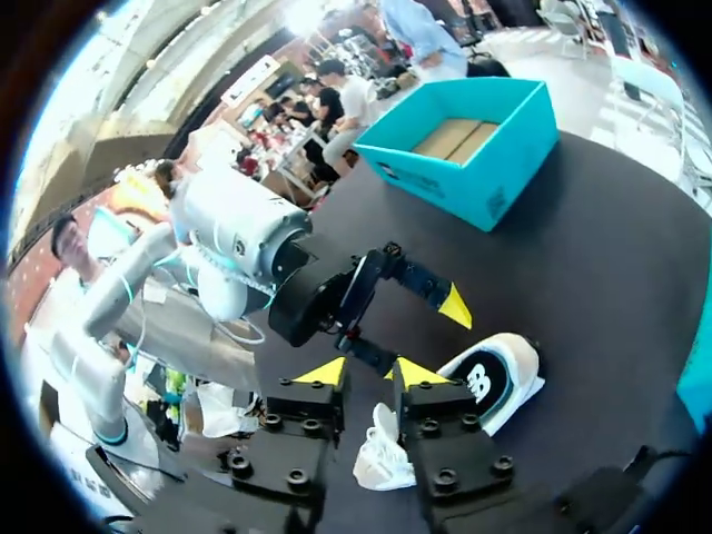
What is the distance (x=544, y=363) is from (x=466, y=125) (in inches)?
22.59

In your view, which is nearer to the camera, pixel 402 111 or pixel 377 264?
pixel 377 264

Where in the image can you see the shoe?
(473, 388)

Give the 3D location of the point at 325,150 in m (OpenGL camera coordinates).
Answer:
(-0.424, 1.113, -1.885)

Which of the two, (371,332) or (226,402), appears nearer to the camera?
(371,332)

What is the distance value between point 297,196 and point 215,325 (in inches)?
74.69

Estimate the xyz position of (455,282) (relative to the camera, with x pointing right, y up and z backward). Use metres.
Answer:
(0.130, -0.013, -0.351)

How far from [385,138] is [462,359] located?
552mm

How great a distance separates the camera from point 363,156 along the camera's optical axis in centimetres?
51.9

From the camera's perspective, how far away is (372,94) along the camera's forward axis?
1606 millimetres

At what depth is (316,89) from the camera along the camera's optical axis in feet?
6.772

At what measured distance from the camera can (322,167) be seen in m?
2.366

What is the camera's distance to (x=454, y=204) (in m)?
0.364

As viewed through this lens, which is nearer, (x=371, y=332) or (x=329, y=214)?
(x=371, y=332)

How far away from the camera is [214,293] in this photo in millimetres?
258

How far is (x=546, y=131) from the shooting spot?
28.1cm

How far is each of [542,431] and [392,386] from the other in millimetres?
234

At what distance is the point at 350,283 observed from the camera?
0.212 m
